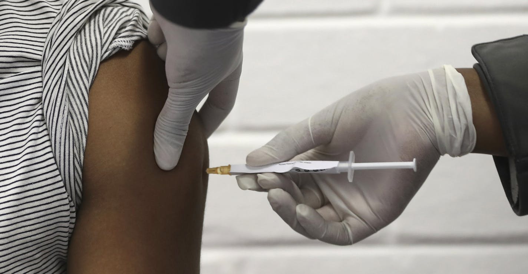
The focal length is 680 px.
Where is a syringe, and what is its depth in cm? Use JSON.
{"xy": [312, 167], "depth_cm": 45.5}
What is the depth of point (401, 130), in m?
0.498
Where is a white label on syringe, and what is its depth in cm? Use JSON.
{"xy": [289, 167], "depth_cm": 46.7}
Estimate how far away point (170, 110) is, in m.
0.428
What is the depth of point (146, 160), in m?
0.428
